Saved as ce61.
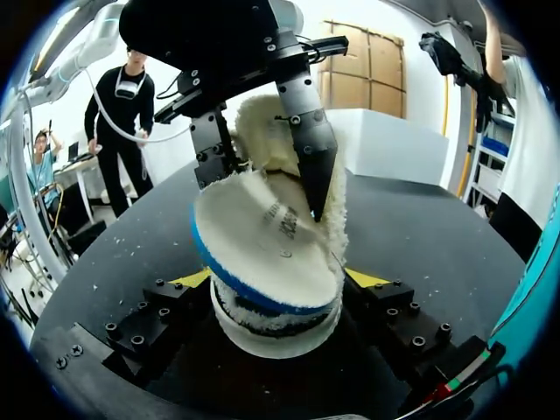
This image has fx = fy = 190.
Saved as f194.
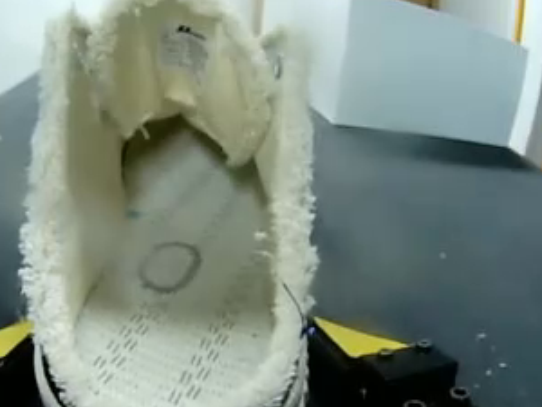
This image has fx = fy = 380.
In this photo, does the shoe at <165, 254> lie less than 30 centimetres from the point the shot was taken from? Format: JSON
{"result": true}

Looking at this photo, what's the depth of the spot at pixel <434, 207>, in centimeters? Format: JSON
{"result_cm": 25.7}

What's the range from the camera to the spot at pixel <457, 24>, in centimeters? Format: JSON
{"result_cm": 36.5}

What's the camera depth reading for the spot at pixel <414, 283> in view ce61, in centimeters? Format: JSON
{"result_cm": 11.4}

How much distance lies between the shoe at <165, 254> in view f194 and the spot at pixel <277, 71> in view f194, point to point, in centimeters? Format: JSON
{"result_cm": 8.3}

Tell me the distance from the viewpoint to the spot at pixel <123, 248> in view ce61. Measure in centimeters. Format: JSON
{"result_cm": 13.5}

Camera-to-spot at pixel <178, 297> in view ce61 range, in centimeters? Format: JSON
{"result_cm": 6.2}

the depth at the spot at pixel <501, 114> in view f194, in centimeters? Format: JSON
{"result_cm": 43.9}

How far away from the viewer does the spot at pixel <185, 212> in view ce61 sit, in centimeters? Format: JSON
{"result_cm": 20.4}

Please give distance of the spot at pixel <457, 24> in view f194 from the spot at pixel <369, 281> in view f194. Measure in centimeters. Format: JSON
{"result_cm": 34.8}

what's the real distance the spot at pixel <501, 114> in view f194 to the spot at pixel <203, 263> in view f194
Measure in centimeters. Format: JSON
{"result_cm": 47.1}

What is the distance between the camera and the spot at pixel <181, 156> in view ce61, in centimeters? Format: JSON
{"result_cm": 154.4}

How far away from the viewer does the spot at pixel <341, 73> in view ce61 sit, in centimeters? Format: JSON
{"result_cm": 110.4}

